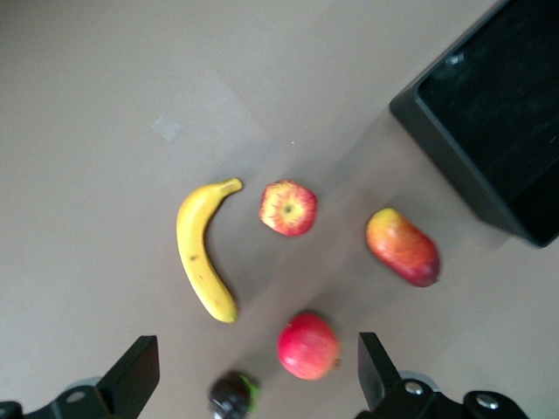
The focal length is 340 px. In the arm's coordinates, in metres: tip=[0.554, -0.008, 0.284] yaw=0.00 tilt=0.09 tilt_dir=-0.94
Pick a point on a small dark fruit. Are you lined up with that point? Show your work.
Small dark fruit: at (231, 395)
Going straight down, the gripper lands at: (262, 225)
Error right in the picture ~ -0.047 m
Error up in the picture ~ -0.216 m
Picture right, in the arm's axes = (cos(yaw), sin(yaw)) = (cos(0.00), sin(0.00)) = (1.000, 0.000)
Picture up, in the arm's axes = (-sin(yaw), cos(yaw)) = (0.000, 1.000)
Move = error right * picture right + error up * picture up = -0.047 * (1.000, 0.000) + (-0.216) * (0.000, 1.000) = (-0.047, -0.216) m
New position = tip + move = (0.554, -0.008) + (-0.047, -0.216) = (0.507, -0.224) m
Distance to move = sqrt((-0.047)**2 + (-0.216)**2) = 0.221 m
Lined up (within 0.02 m)? 0.221 >= 0.02, so no
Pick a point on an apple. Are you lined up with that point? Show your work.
Apple: at (287, 209)
Going straight down, the gripper lands at: (262, 225)
Error right in the picture ~ 0.030 m
Error up in the picture ~ 0.030 m
Picture right, in the arm's axes = (cos(yaw), sin(yaw)) = (cos(0.00), sin(0.00)) = (1.000, 0.000)
Picture up, in the arm's axes = (-sin(yaw), cos(yaw)) = (0.000, 1.000)
Move = error right * picture right + error up * picture up = 0.030 * (1.000, 0.000) + 0.030 * (0.000, 1.000) = (0.030, 0.030) m
New position = tip + move = (0.554, -0.008) + (0.030, 0.030) = (0.584, 0.022) m
Distance to move = sqrt(0.030**2 + 0.030**2) = 0.042 m
Lined up (within 0.02 m)? 0.042 >= 0.02, so no
